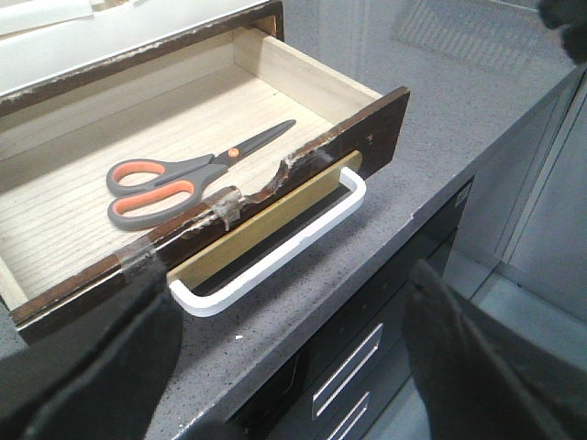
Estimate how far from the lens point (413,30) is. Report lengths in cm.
Approx. 86.8 centimetres.
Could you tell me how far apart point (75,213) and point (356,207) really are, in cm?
Approx. 22.4 centimetres.
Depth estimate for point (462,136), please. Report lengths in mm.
Approx. 615 millimetres.
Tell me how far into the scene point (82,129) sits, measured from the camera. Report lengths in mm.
Approx. 433 millimetres.
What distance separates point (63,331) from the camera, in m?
Approx. 0.079 metres.
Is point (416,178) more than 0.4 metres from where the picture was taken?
Yep.
